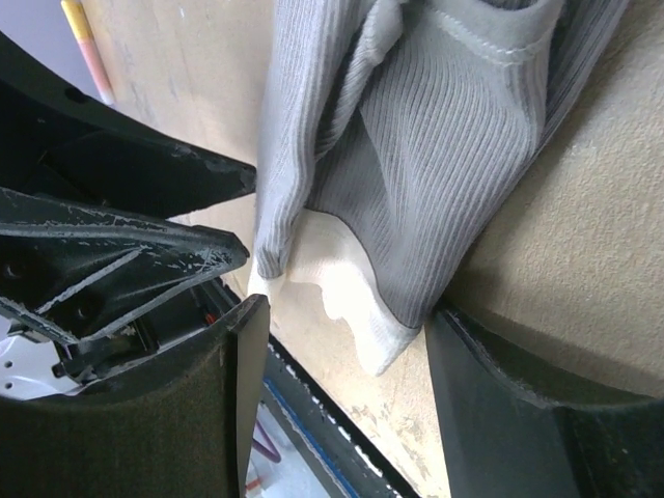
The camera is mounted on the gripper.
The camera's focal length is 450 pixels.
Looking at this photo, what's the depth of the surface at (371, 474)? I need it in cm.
26.7
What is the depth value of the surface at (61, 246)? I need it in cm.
16.1
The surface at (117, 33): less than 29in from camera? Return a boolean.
True
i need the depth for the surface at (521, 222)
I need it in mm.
107
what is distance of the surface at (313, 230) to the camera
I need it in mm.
147
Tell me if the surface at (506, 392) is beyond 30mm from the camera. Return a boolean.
True
